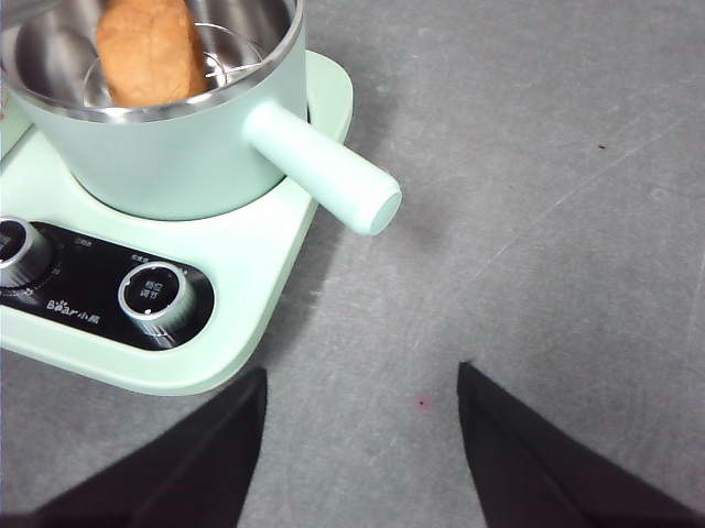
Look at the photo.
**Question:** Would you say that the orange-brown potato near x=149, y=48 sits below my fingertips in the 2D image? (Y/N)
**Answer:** N

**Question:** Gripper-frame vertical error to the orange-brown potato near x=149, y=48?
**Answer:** 0.081 m up

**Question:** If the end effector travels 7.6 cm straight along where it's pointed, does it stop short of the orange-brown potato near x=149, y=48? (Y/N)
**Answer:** Y

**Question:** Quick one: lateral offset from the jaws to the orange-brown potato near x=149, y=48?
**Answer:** 0.104 m left

